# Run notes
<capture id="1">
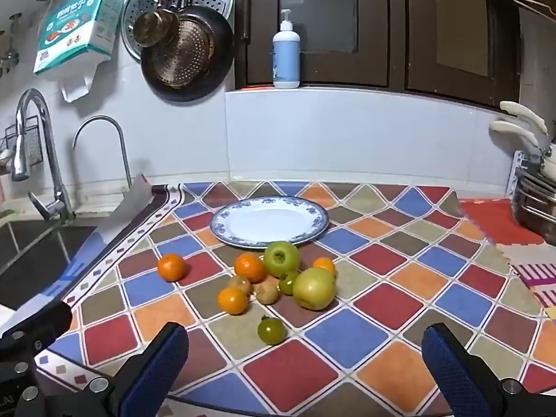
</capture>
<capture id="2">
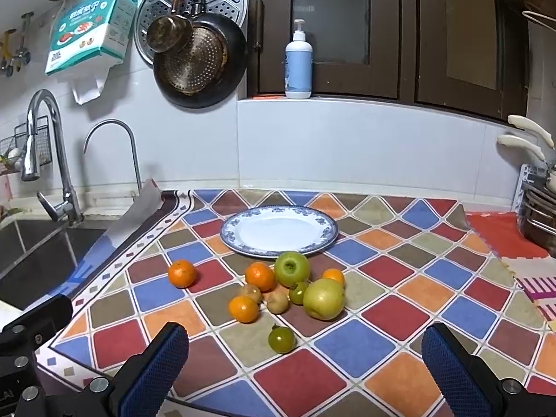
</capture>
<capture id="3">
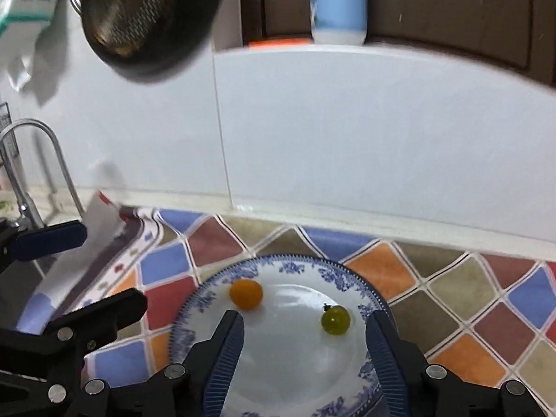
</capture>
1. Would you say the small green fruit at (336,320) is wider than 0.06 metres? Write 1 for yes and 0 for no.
0
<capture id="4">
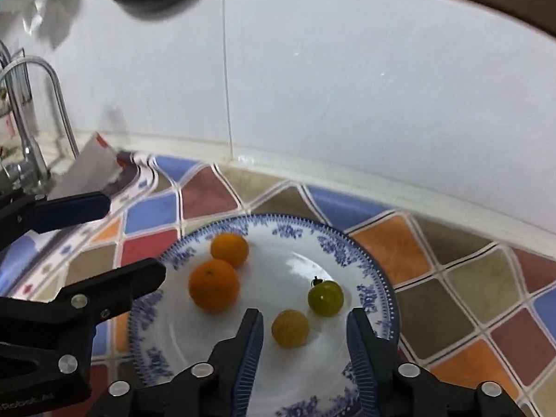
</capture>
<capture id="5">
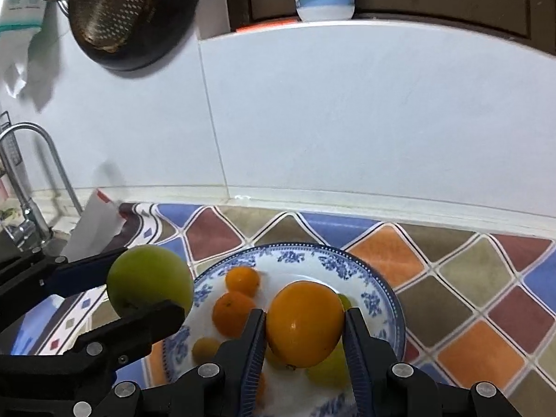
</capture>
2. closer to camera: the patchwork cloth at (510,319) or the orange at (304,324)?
the orange
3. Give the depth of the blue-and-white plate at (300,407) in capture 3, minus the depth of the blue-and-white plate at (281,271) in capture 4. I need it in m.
-0.050 metres
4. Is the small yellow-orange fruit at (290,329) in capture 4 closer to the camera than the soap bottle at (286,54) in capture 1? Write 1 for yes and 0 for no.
1
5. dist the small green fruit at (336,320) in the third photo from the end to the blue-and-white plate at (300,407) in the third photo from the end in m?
about 0.089 metres
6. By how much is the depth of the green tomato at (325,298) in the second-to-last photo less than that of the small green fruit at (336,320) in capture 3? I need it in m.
0.047 metres
